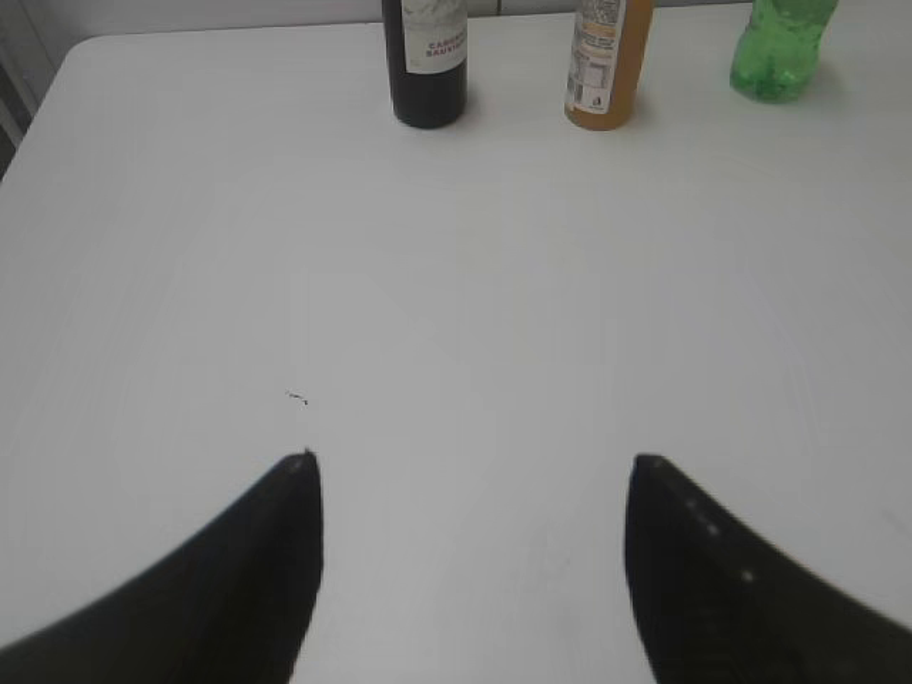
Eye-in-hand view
Shift needed to aim at the wine bottle seen at column 425, row 29, excluding any forward motion?
Left: 2.9 cm, up: 9.2 cm.
Along the tool's pointing axis, how far past the tip is the wine bottle seen at column 425, row 29?
Approximately 42.1 cm.
